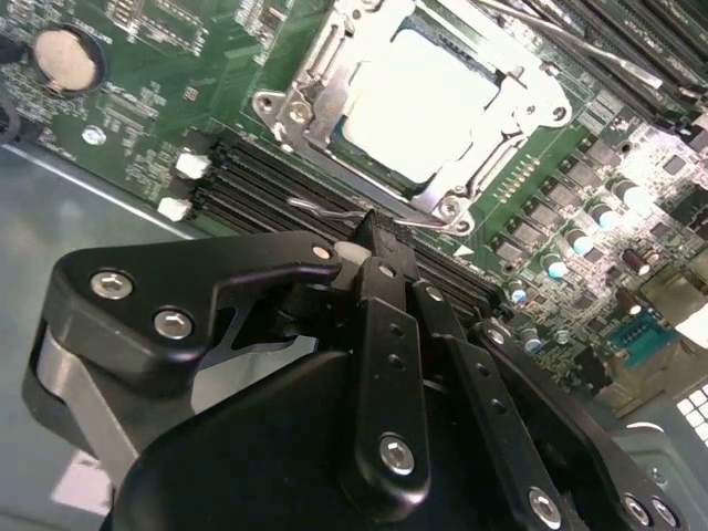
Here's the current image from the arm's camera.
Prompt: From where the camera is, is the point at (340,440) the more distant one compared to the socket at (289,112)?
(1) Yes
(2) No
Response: 2

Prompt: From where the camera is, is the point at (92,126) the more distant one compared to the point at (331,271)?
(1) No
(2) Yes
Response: 2

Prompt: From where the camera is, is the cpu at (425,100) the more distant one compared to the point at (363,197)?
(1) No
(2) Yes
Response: 1

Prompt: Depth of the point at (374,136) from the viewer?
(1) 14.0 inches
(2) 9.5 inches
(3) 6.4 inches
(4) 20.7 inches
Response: 3

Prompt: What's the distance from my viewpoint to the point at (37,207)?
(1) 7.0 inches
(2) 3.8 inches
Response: 1

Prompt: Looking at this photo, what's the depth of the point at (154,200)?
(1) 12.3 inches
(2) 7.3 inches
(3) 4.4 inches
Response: 2

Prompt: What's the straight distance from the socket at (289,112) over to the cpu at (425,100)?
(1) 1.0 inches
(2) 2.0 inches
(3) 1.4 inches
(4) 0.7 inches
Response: 2

